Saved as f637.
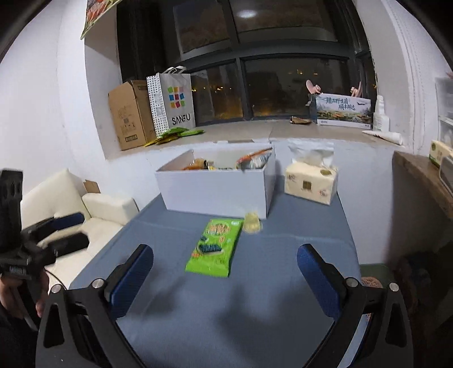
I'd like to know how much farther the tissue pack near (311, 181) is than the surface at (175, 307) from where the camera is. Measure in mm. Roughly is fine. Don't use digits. One hundred fifty-five millimetres
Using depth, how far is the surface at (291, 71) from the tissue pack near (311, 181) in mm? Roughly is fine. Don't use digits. Eight hundred six millimetres
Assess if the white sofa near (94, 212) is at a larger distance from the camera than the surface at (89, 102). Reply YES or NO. YES
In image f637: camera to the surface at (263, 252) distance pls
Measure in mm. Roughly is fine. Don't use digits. Two hundred ninety-seven millimetres
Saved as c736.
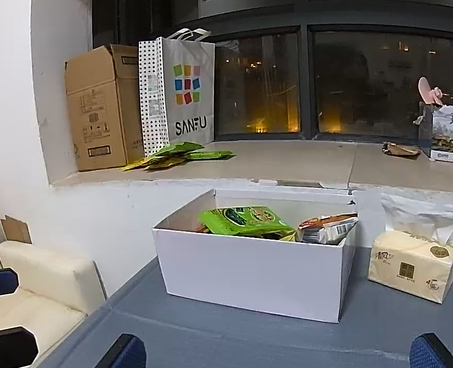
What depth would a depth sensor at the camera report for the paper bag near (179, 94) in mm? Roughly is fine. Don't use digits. One thousand thirty-six millimetres
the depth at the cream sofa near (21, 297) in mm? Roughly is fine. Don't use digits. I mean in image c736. Nine hundred ninety-two millimetres
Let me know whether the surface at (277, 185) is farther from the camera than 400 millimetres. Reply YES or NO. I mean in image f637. YES
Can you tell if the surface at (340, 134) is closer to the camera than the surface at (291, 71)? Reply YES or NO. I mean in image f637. YES
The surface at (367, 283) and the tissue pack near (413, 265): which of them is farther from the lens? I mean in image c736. The surface at (367, 283)
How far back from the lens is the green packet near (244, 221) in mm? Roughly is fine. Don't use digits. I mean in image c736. Four hundred ninety-eight millimetres
